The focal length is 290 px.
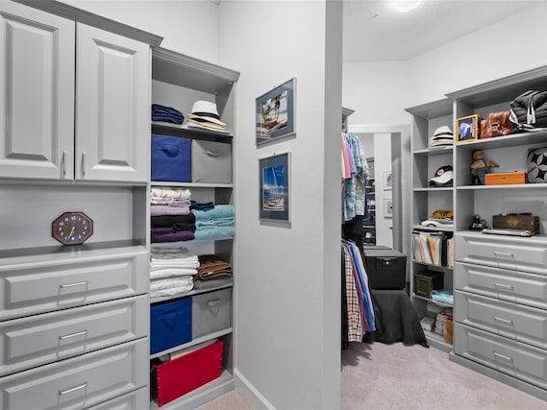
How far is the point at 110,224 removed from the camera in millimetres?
1867

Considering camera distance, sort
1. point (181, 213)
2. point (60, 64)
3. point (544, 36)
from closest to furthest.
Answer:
point (60, 64) → point (181, 213) → point (544, 36)

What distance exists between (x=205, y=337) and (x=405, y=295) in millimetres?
1804

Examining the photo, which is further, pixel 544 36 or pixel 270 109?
pixel 544 36

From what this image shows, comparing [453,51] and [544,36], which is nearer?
[544,36]

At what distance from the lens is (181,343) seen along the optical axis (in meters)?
1.81

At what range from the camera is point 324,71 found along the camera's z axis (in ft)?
4.43

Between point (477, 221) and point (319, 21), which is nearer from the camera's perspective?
point (319, 21)

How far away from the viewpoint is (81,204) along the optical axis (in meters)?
1.78

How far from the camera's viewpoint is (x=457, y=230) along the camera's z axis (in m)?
2.43

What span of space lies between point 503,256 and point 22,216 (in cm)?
313

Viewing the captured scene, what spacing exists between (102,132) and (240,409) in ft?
5.97

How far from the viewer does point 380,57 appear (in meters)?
3.16

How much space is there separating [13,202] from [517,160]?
140 inches

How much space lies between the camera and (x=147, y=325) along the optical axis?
1608mm

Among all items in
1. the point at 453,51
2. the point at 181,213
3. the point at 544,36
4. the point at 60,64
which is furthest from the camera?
the point at 453,51

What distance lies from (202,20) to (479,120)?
2.38m

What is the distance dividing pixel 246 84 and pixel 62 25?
99cm

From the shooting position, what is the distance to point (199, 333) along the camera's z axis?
190 cm

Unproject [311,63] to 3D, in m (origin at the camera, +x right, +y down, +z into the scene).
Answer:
(0.19, -0.70, 1.41)

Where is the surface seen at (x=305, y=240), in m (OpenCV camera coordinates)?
(0.16, 0.18, 1.48)

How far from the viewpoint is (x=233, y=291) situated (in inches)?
81.2

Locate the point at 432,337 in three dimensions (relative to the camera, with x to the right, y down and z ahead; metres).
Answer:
(1.47, 1.23, 2.64)
